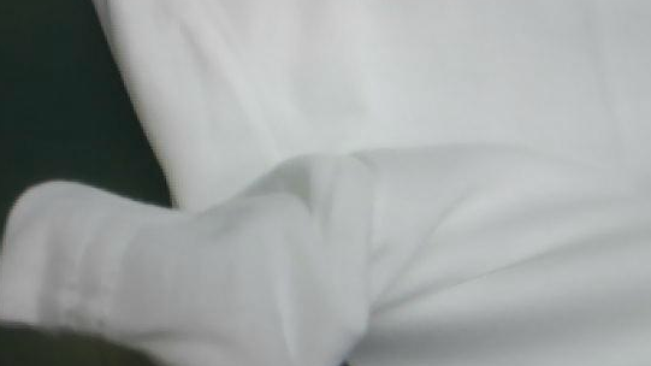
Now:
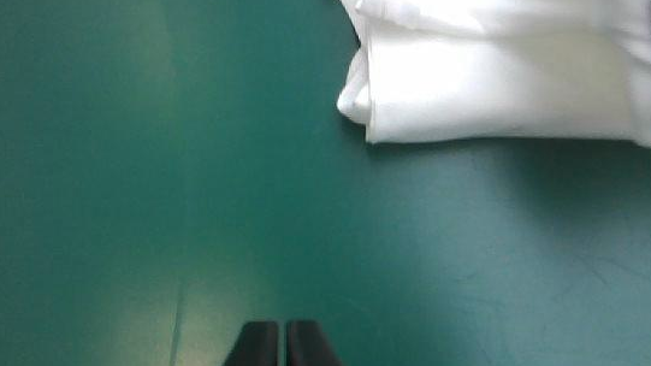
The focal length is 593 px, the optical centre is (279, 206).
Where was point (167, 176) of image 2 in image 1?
out of view
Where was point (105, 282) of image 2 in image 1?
out of view
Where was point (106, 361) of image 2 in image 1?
out of view
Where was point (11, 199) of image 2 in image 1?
out of view
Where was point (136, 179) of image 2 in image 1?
out of view
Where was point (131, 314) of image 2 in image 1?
out of view
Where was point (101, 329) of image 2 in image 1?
out of view
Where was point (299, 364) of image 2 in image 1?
on the gripper
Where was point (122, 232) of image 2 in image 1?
out of view
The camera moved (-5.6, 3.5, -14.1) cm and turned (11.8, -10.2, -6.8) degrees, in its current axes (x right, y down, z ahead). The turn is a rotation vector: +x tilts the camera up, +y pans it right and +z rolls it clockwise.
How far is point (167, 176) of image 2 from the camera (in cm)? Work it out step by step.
Same point in image 1: out of view, so can't triangulate
Depth: about 38.2 cm
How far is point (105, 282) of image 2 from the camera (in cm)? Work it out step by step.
Same point in image 1: out of view, so can't triangulate
Depth: about 38.0 cm
